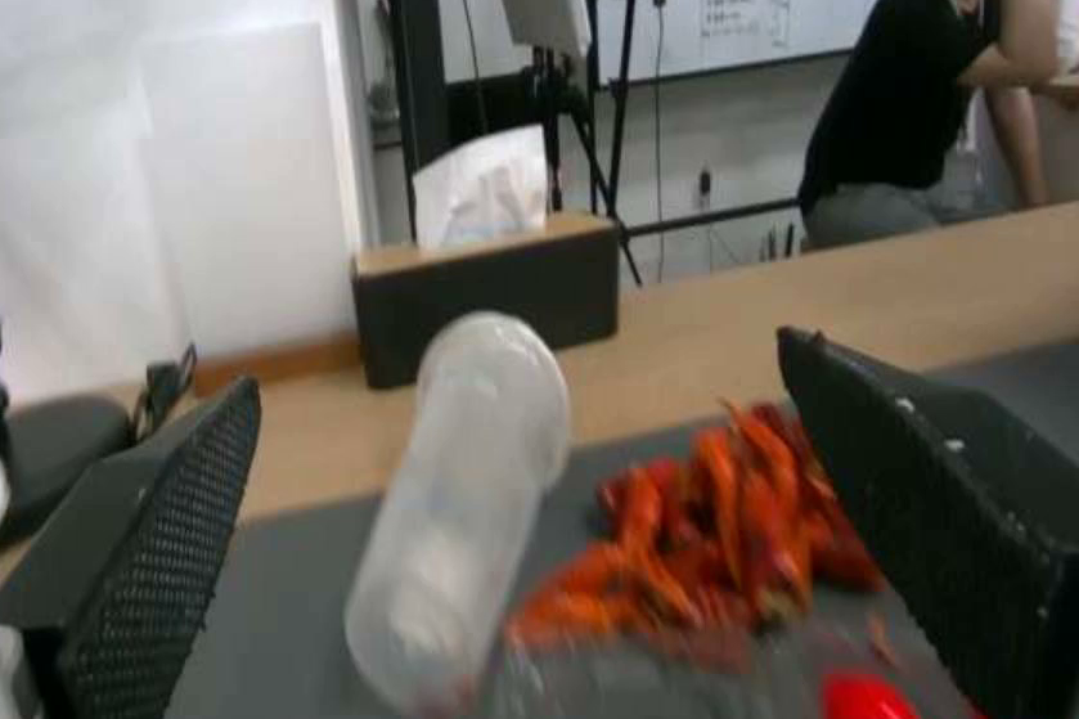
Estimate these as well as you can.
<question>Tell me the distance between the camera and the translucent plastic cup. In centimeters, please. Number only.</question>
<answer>28.3</answer>
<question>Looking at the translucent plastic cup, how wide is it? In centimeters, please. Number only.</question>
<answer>7.5</answer>
